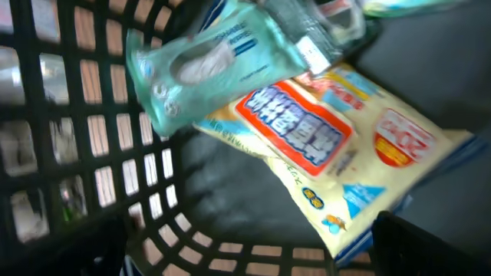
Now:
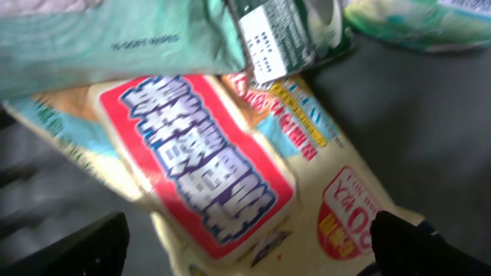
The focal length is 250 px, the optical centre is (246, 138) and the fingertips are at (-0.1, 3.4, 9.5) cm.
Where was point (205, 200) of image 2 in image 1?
[301, 144]
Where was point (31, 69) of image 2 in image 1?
[209, 101]
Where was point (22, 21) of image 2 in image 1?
[206, 81]
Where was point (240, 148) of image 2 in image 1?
[315, 113]
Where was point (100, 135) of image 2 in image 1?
[241, 125]
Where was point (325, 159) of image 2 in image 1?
[371, 107]
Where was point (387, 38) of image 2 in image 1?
[401, 15]
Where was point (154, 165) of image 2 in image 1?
[271, 132]
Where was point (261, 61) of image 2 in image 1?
[314, 62]
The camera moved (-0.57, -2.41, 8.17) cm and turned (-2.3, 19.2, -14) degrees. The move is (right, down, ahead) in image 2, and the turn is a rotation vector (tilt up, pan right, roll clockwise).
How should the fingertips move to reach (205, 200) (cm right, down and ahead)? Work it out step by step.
Same point in image 1: (301, 144)
Lens distortion: small
With the camera's turn undone = (301, 144) rotated by (2.3, -19.2, 14) degrees = (215, 137)
Parallax in y = 137 - 200 = -63 px
Pixels from centre = 137 - 138 = -1 px
Depth = (focal length · move down - pixels from centre · move ahead) / parallax = (250 · (-2.41) - (-1) · 8.17) / (-63) = (-602.5 - (-8.17)) / (-63) = -594.33 / (-63) = 9.4 cm
Right of the camera = (x - centre x) · depth / focal length = (205 - 246) · 9.4 / 250 = -1.5 cm
Down from the camera = (y - centre y) · depth / focal length = (200 - 138) · 9.4 / 250 = 2.3 cm
Offset = (right, down, depth) - fingertips = (-1.5, 2.3, 9.4) - (-0.1, 3.4, 9.5) = (-1.4, -1.1, -0.1) cm
Is that point where the fingertips would close? yes
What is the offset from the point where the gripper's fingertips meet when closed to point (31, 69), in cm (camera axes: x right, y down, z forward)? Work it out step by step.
Same point in image 1: (209, 101)
Lens distortion: small
With the camera's turn undone = (209, 101) rotated by (2.3, -19.2, 14) degrees = (129, 66)
Parallax in x = 129 - 31 = 98 px
Pixels from centre = 129 - 246 = -117 px
Depth = (focal length · move right - pixels from centre · move ahead) / parallax = (250 · (-0.57) - (-117) · 8.17) / 98 = (-142.5 - (-955.89)) / 98 = 813.39 / 98 = 8.3 cm
Right of the camera ≈ -7.3 cm
Down from the camera ≈ -2.3 cm
Offset = (right, down, depth) - fingertips = (-7.3, -2.3, 8.3) - (-0.1, 3.4, 9.5) = (-7.2, -5.7, -1.2) cm
Is that point where the fingertips would close? no
